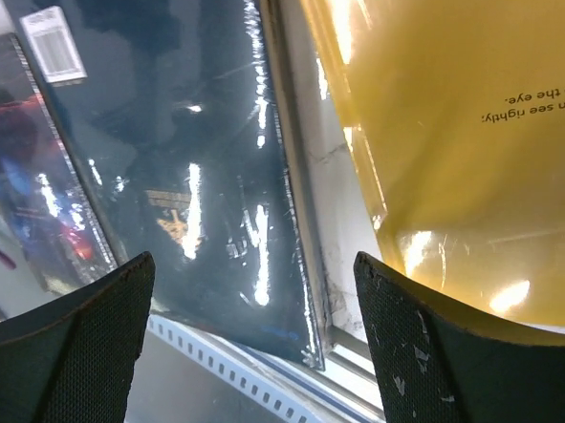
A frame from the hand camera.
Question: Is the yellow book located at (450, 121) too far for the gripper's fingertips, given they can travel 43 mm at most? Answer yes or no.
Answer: Yes.

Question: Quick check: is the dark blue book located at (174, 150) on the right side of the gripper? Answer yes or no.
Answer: No.

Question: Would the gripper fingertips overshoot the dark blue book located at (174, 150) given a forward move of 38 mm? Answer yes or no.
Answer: No.

